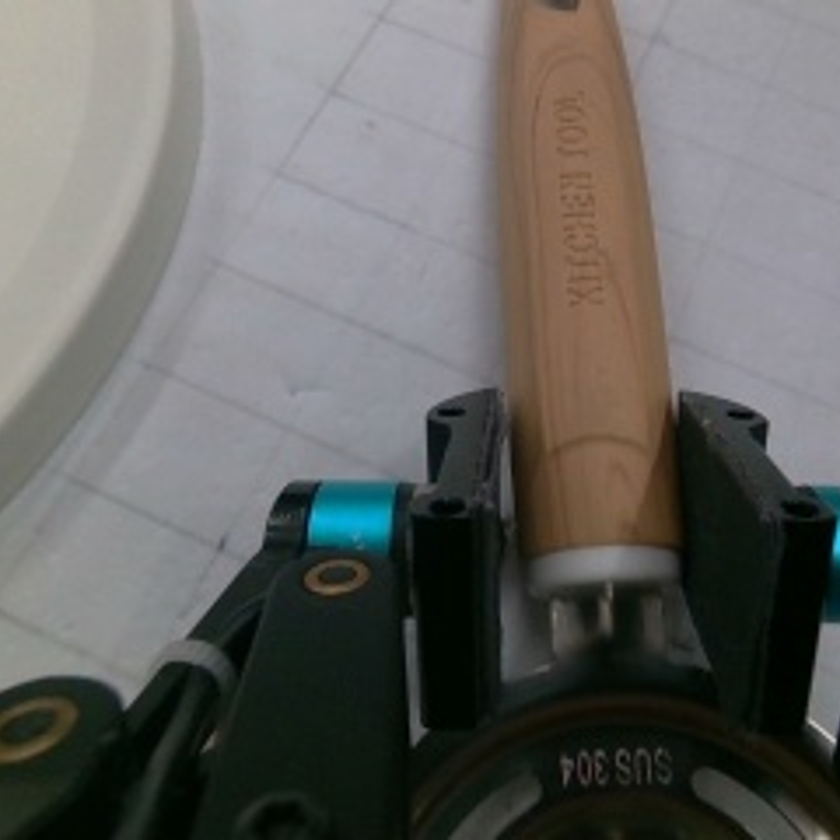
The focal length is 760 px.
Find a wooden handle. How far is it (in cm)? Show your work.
Location: (582, 306)
Endpoints: (504, 281), (657, 270)
Size in the image = √((657 − 504)² + (281 − 270)²) = 153 px
Physical size ≈ 2.0 cm
Depth = focal length × physical size ÷ size in the image = 760 × 2.0 ÷ 153 = 9.9 cm
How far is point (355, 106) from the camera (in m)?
0.134
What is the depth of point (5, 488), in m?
0.104
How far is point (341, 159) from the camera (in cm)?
13.0
